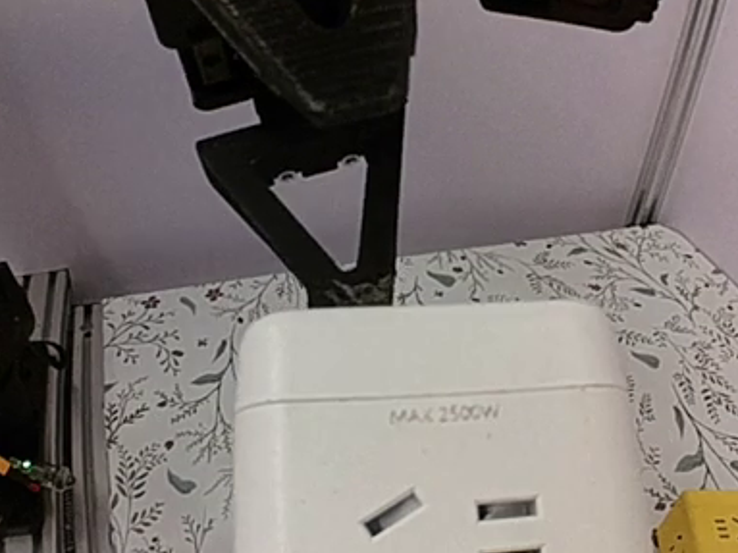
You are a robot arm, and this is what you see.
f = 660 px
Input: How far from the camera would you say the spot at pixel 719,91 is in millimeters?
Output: approx. 699 mm
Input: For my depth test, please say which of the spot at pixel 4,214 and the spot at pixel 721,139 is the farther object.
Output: the spot at pixel 721,139
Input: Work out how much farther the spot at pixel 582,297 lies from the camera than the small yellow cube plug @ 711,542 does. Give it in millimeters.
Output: approx. 309 mm
